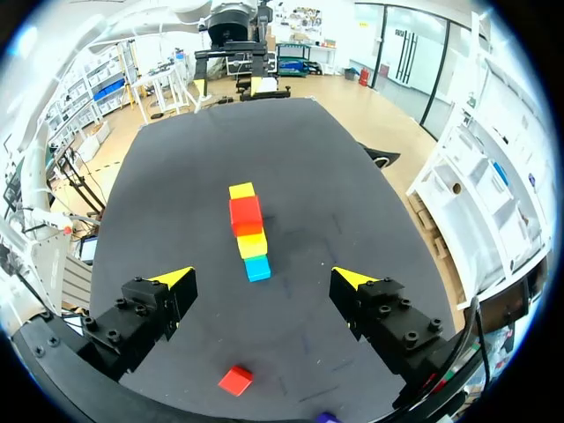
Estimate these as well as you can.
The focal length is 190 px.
<question>how far away is pixel (223, 257) from the camera in this shot
A) 56.3 cm
B) 27.3 cm</question>
<answer>B)</answer>
<question>Which object has the greater depth, pixel (362, 112) or pixel (212, 314)?
A) pixel (362, 112)
B) pixel (212, 314)</question>
<answer>A)</answer>
<question>Where along the depth axis is pixel (256, 333), counting from the camera?
A) 90.5 cm
B) 20.7 cm
C) 43.3 cm
D) 9.9 cm</question>
<answer>B)</answer>
<question>Guess how far pixel (307, 337) is from the lens.
A) 20.3 cm
B) 11.4 cm
C) 6.4 cm</question>
<answer>A)</answer>
<question>What's the z-distance of pixel (337, 165) from the camera?
A) 69.9 cm
B) 40.0 cm
C) 22.9 cm
D) 122.1 cm</question>
<answer>B)</answer>
<question>the camera and pixel (337, 218) less than 60 cm apart?
A) Yes
B) No</question>
<answer>A)</answer>
<question>Find the distance between pixel (223, 257) and pixel (212, 314).
A) 4.4 cm
B) 36.5 cm
C) 18.1 cm
D) 9.0 cm</question>
<answer>D)</answer>
